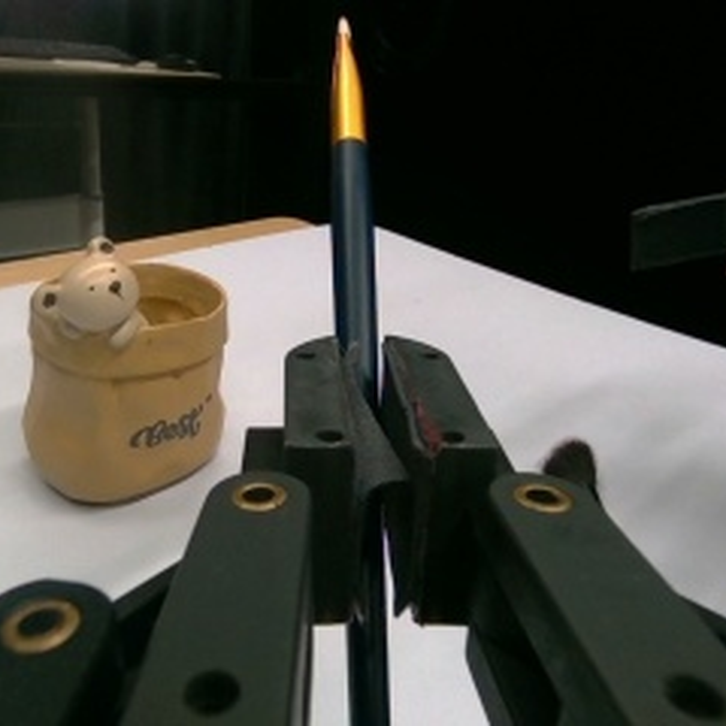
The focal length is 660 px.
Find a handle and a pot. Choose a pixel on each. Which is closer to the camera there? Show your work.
Handle: at (352, 228), depth ≈ 10.3 cm
Pot: at (125, 388), depth ≈ 24.4 cm
Depths: 10.3 < 24.4
Closer: handle
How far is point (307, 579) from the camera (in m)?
0.061
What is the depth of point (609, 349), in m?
0.458
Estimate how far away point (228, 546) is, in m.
0.064
